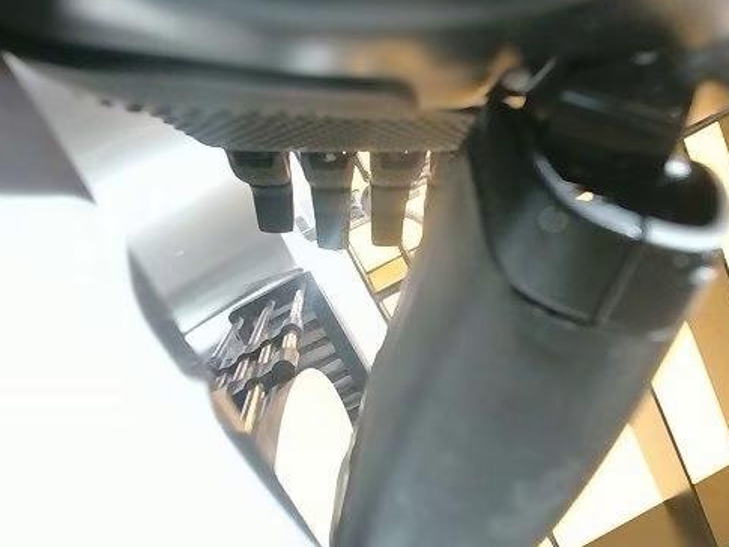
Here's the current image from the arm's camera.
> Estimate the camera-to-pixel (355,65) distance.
0.056 m
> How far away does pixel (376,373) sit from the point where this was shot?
0.077 m
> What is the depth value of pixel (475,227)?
0.055 m
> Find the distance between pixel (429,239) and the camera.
0.063 m
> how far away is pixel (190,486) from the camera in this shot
0.072 m
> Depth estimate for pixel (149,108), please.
0.069 m
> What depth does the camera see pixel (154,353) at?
0.076 m
